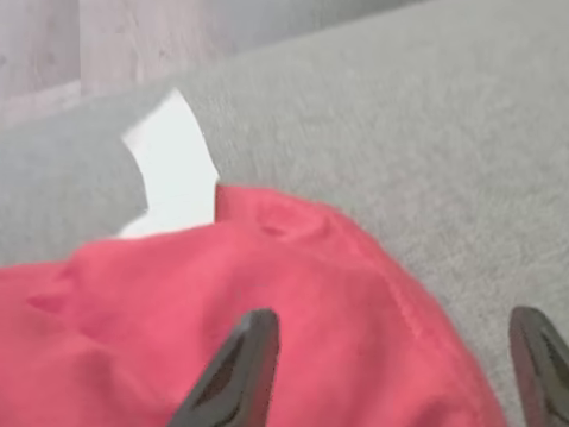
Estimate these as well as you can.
The spot at (328,425): less than 0.08 meters from camera?
1) No
2) Yes
1

Which is at a greater distance from the camera, the spot at (481,356) or the spot at (4,408)?
1) the spot at (4,408)
2) the spot at (481,356)
2

From the camera, how far is the spot at (410,256)?
1) 0.160 meters
2) 0.243 meters
1

